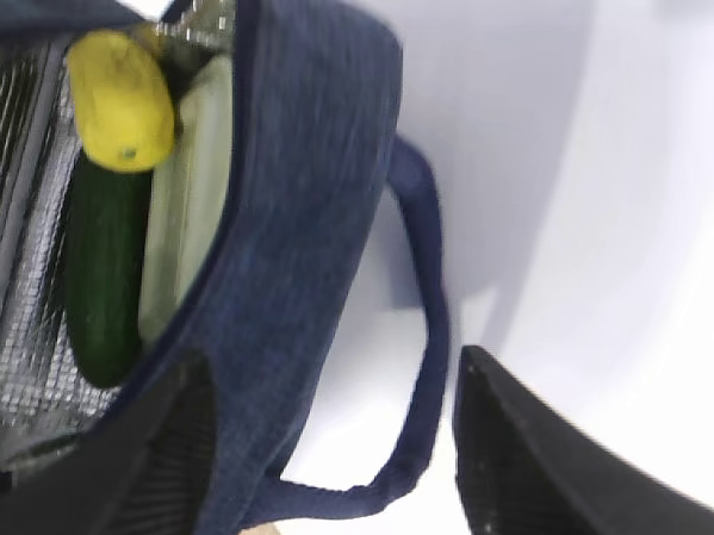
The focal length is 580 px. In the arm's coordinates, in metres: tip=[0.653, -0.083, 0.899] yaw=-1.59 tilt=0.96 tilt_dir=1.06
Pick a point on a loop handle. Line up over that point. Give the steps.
Loop handle: pixel (428, 310)
Where the gripper would land: (596, 333)
Offset right in the picture ~ -0.070 m
Offset up in the picture ~ 0.002 m
Picture right, in the arm's axes = (cos(yaw), sin(yaw)) = (cos(-1.59), sin(-1.59)) = (-0.019, -1.000)
Picture up, in the arm's axes = (-sin(yaw), cos(yaw)) = (1.000, -0.019)
Move = offset right * picture right + offset up * picture up = -0.070 * (-0.019, -1.000) + 0.002 * (1.000, -0.019) = (0.003, 0.070) m
Target = tip + move = (0.653, -0.083) + (0.003, 0.070) = (0.656, -0.013) m
Distance to move = sqrt(0.003**2 + 0.070**2) = 0.070 m
Lined up already (within 0.02 m)? 0.070 >= 0.02, so no
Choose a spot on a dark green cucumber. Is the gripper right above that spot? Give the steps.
Dark green cucumber: pixel (104, 280)
Where the gripper would land: (596, 333)
Offset right in the picture ~ -0.216 m
Offset up in the picture ~ 0.013 m
Picture right, in the arm's axes = (cos(yaw), sin(yaw)) = (cos(-1.59), sin(-1.59)) = (-0.019, -1.000)
Picture up, in the arm's axes = (-sin(yaw), cos(yaw)) = (1.000, -0.019)
Move = offset right * picture right + offset up * picture up = -0.216 * (-0.019, -1.000) + 0.013 * (1.000, -0.019) = (0.017, 0.216) m
Target = tip + move = (0.653, -0.083) + (0.017, 0.216) = (0.670, 0.133) m
Distance to move = sqrt(0.017**2 + 0.216**2) = 0.217 m
Lined up (within 0.02 m)? 0.217 >= 0.02, so no
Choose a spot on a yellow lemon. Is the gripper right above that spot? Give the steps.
Yellow lemon: pixel (125, 103)
Where the gripper would land: (596, 333)
Offset right in the picture ~ -0.162 m
Offset up in the picture ~ 0.092 m
Picture right, in the arm's axes = (cos(yaw), sin(yaw)) = (cos(-1.59), sin(-1.59)) = (-0.019, -1.000)
Picture up, in the arm's axes = (-sin(yaw), cos(yaw)) = (1.000, -0.019)
Move = offset right * picture right + offset up * picture up = -0.162 * (-0.019, -1.000) + 0.092 * (1.000, -0.019) = (0.095, 0.160) m
Target = tip + move = (0.653, -0.083) + (0.095, 0.160) = (0.748, 0.077) m
Distance to move = sqrt(0.095**2 + 0.160**2) = 0.186 m
Lined up (within 0.02 m)? 0.186 >= 0.02, so no
